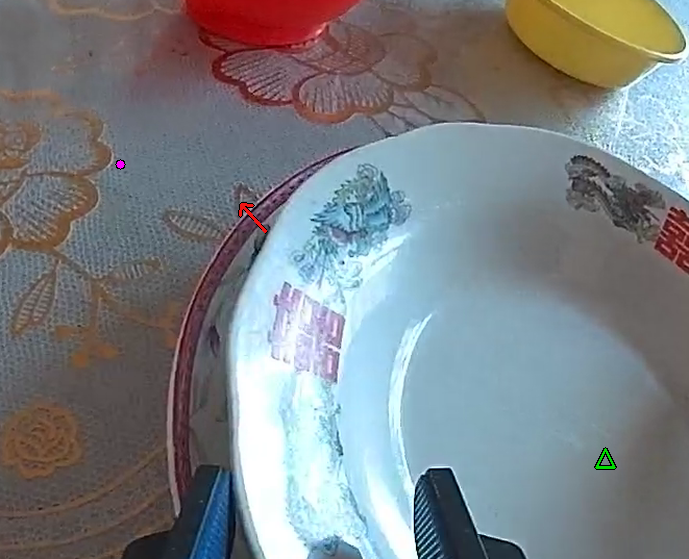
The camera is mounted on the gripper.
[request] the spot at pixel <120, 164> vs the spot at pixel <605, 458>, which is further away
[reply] the spot at pixel <120, 164>
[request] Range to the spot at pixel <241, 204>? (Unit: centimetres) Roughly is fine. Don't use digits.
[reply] twenty-one centimetres
